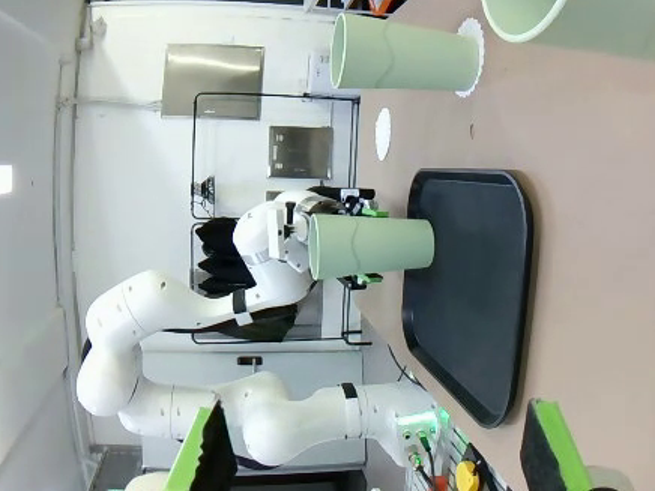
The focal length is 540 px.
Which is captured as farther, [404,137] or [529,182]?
[404,137]

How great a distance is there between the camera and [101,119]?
4023mm

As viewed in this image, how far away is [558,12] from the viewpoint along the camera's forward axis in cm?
16.9

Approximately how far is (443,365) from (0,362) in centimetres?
301.7

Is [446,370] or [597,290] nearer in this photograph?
[597,290]

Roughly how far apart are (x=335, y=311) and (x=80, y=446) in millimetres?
2591

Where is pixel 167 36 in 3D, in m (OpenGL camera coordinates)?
(-1.295, 1.670, -4.030)

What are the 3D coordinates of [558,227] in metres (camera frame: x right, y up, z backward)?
(0.194, 0.016, -0.431)

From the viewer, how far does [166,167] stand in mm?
4183

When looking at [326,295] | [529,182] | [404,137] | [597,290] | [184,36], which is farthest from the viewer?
[326,295]

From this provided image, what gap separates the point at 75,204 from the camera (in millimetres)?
4074

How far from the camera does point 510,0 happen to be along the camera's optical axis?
223mm

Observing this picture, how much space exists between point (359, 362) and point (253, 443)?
377.0 cm

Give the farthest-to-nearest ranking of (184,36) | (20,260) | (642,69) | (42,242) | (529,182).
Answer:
(184,36), (42,242), (20,260), (529,182), (642,69)

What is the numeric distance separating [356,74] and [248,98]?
3854 millimetres

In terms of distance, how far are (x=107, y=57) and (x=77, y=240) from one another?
1486mm

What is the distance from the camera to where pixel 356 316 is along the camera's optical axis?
15.301ft

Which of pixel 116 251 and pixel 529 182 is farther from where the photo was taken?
pixel 116 251

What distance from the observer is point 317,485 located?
5.638m

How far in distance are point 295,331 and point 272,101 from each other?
190.2cm

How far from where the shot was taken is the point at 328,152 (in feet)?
14.530

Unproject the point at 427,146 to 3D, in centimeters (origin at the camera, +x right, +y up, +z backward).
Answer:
(14.0, 14.1, -75.1)

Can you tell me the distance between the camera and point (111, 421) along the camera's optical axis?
4.518 metres
